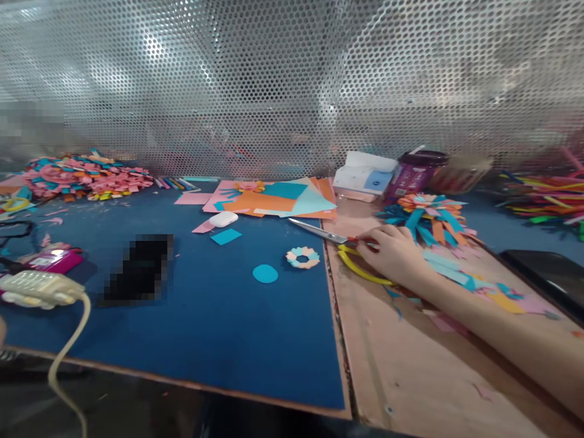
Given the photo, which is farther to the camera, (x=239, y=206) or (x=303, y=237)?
(x=239, y=206)

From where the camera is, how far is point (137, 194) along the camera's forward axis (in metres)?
0.50

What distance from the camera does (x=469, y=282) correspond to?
32.3 centimetres

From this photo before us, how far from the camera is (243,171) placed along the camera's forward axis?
2.172ft

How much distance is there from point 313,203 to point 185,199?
13.50 inches

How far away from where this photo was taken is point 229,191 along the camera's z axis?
519 mm

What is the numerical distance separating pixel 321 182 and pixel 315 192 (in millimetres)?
60

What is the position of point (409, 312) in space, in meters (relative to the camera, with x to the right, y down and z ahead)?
(0.143, 0.155, 0.269)

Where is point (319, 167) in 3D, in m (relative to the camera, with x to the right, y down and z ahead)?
(0.081, -0.212, 0.613)

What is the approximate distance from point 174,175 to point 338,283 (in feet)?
2.23

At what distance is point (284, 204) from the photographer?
1.561ft

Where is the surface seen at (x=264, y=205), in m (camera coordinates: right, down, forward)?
(-0.070, -0.044, 0.464)

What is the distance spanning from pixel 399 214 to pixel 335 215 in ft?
0.43

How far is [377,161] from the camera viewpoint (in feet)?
1.58

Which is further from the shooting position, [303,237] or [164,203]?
[164,203]

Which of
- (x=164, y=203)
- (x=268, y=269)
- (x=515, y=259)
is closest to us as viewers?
(x=268, y=269)

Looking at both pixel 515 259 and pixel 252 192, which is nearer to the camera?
pixel 515 259

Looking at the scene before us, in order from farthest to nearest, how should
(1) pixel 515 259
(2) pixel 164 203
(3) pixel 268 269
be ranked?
(2) pixel 164 203
(1) pixel 515 259
(3) pixel 268 269

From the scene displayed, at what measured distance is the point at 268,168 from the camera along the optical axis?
64.3cm

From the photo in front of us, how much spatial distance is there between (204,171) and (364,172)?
1.824 feet

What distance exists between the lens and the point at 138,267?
0.890ft

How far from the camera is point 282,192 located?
53.3 cm

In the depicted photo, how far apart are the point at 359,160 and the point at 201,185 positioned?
45.5cm
